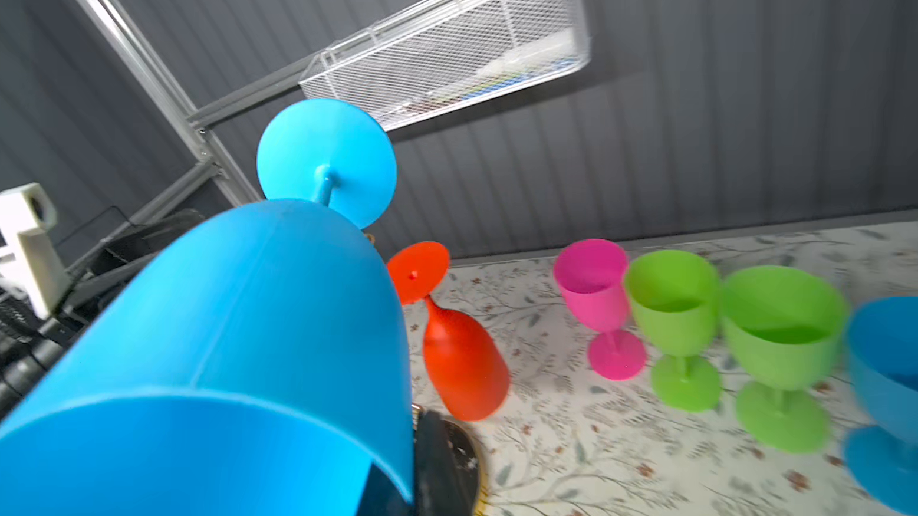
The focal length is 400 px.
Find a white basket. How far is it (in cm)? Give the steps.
Pixel: (468, 46)
Edges: (304, 91), (581, 3)
Span in the image = sqrt((581 - 304)^2 + (91 - 3)^2) = 291 px
Physical span: about 39.0 cm
Distance = focal length * physical span / span in the image = 400 * 39.0 / 291 = 53.6 cm
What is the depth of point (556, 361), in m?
0.579
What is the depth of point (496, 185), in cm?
74.3
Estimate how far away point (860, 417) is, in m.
0.391
